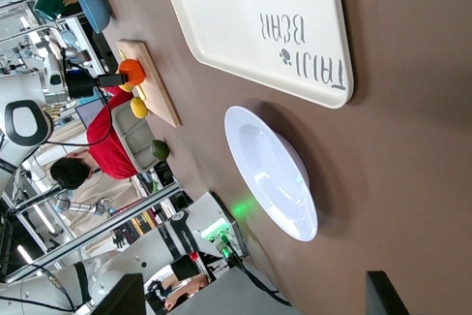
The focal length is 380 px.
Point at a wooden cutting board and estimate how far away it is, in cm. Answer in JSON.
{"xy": [159, 104], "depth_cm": 107.3}
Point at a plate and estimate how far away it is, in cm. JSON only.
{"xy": [269, 163], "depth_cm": 57.5}
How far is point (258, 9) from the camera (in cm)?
40.2
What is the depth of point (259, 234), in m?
0.883
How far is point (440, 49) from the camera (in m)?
0.245
